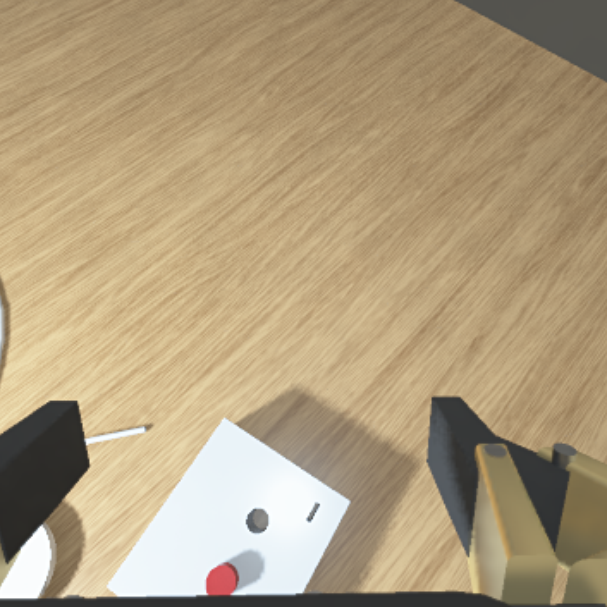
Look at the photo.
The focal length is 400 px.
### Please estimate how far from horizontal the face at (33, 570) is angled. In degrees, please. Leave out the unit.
0

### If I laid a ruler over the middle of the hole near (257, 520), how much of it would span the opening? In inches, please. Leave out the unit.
0.7

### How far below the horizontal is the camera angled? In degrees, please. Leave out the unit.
65

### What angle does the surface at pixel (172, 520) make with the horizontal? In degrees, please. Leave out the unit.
0

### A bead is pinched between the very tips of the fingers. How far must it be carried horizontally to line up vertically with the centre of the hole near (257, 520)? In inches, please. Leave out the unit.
1.8

